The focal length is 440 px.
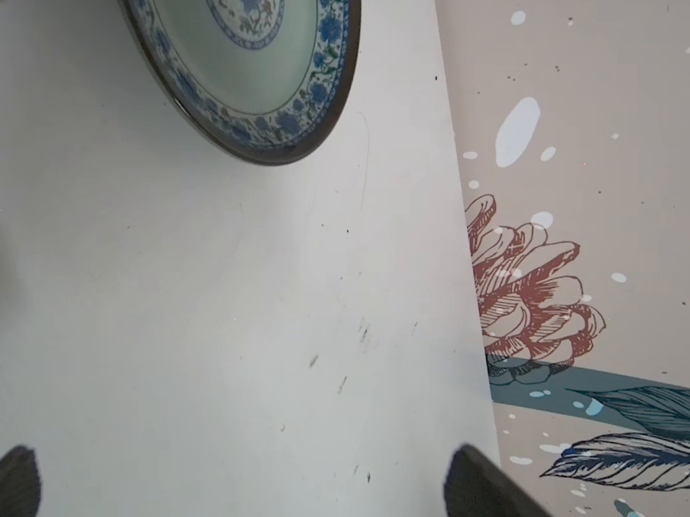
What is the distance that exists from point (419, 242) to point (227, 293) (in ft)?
0.721

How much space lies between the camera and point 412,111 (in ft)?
1.132

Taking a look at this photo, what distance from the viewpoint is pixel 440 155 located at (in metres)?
0.406

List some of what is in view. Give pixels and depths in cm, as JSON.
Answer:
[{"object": "blue-patterned plate", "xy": [227, 4], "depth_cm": 16.3}]

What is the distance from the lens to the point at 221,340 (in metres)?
0.185

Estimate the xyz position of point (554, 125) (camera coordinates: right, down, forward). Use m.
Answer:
(0.170, -0.108, 0.417)

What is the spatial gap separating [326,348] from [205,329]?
0.101m

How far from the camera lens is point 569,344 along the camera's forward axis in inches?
22.25

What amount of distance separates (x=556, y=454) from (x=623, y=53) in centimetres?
50.4

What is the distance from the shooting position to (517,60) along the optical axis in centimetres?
39.2

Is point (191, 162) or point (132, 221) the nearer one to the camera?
point (132, 221)

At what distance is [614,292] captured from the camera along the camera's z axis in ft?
1.652

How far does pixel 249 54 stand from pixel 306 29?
0.047m

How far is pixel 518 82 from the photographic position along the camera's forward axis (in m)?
0.403

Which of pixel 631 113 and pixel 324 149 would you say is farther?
pixel 631 113

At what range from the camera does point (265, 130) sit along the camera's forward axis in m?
0.184

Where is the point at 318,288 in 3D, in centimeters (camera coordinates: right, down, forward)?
(-1.7, 1.5, 25.2)

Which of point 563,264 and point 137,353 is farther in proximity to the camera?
point 563,264
